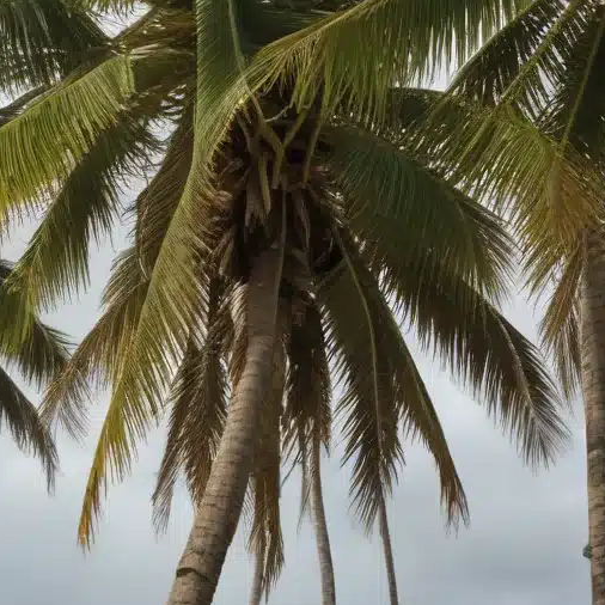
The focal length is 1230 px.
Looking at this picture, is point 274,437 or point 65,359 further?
point 65,359

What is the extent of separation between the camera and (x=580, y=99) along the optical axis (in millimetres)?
9433

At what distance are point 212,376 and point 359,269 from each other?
64.0 inches

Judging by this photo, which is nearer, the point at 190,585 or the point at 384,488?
the point at 190,585

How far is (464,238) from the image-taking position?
916 centimetres

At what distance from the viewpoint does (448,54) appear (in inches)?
323

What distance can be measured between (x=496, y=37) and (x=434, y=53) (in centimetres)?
188

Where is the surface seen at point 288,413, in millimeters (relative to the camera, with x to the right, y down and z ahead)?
(-132, 1039, 11571)

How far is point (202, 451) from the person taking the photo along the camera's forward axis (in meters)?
11.1

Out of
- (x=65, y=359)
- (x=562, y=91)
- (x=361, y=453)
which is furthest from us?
(x=65, y=359)

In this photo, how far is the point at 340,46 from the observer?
25.5 ft

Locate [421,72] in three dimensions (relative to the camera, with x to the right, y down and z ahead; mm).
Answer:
(766, -1496, 8165)

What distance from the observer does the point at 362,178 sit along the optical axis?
9.29 metres

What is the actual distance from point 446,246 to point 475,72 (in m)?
1.61

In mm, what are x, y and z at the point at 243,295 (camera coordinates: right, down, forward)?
(-483, -53, 10004)

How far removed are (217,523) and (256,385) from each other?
1137 millimetres

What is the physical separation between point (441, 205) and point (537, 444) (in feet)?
13.0

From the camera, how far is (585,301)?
881 centimetres

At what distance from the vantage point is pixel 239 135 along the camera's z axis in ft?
31.2

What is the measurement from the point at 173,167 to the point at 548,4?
312 cm

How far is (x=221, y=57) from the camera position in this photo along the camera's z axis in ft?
28.3

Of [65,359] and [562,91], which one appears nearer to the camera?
[562,91]

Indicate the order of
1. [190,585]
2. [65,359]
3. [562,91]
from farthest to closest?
[65,359] → [562,91] → [190,585]
